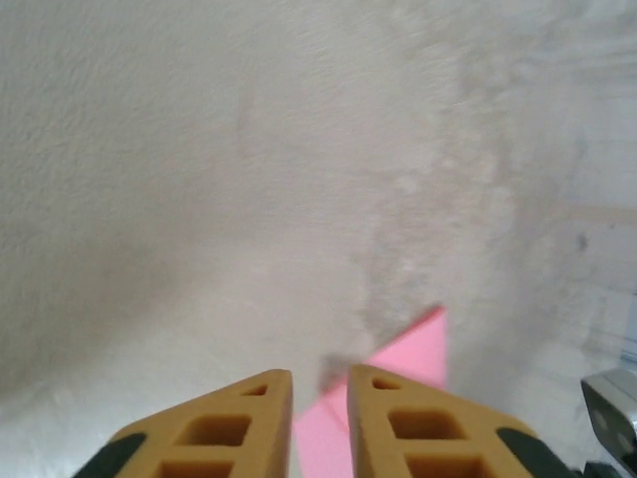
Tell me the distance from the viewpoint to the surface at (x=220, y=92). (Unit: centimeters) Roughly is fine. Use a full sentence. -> The surface at (x=220, y=92) sits 11 cm from the camera.
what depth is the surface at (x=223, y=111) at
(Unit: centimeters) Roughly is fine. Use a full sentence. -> Relative to the camera, the surface at (x=223, y=111) sits at a depth of 11 cm.
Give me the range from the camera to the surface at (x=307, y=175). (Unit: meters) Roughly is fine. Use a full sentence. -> The camera is separated from the surface at (x=307, y=175) by 0.13 m.
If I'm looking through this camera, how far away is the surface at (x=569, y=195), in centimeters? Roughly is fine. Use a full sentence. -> The surface at (x=569, y=195) sits 32 cm from the camera.
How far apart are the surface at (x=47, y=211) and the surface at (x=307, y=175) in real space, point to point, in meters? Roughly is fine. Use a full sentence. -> The distance of the surface at (x=47, y=211) from the surface at (x=307, y=175) is about 0.07 m.
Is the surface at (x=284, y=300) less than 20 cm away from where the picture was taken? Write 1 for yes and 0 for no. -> 1
